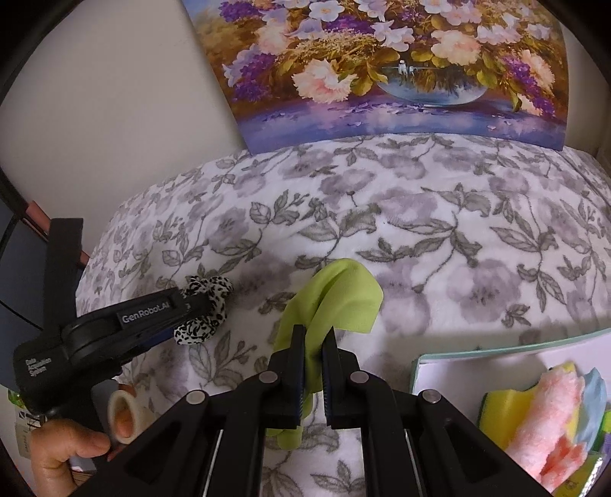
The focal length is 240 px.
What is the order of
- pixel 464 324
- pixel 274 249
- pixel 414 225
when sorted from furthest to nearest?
1. pixel 274 249
2. pixel 414 225
3. pixel 464 324

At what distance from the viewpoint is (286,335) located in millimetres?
132

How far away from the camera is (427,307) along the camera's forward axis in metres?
0.168

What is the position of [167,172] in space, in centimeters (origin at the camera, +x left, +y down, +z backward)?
(34.6, -23.4, -45.9)

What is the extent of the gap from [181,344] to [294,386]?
196 millimetres

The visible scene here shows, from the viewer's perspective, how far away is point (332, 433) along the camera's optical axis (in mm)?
141

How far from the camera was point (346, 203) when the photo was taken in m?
0.244

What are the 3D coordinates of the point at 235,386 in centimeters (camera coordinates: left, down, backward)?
(6.5, 10.2, -17.9)

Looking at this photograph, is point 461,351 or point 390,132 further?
point 390,132

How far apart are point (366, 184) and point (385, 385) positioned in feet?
0.753

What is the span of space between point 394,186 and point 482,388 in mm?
216

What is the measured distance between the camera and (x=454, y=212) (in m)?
0.197

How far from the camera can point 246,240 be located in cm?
26.0

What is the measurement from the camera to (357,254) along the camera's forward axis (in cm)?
20.9

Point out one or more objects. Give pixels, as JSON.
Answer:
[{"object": "pale tray", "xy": [431, 363]}, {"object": "pink fluffy cloth", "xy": [546, 413]}, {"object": "yellow sponge", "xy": [508, 401]}]

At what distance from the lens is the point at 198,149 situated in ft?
1.349

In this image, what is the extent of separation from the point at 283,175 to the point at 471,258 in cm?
25.3

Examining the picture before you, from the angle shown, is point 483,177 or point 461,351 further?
point 483,177
